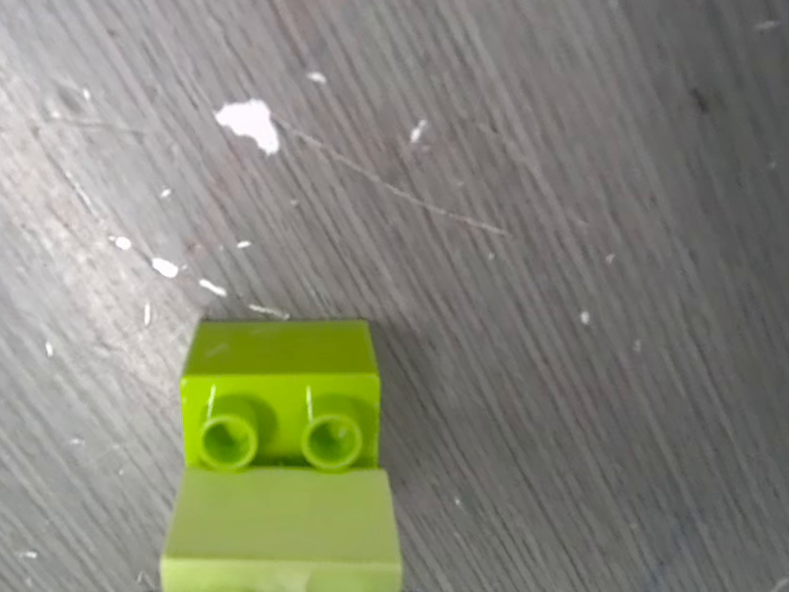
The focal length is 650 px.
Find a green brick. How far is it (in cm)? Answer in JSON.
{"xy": [277, 379], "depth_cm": 9.7}
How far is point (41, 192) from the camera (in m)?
0.111
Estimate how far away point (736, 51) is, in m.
0.103
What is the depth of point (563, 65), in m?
0.104
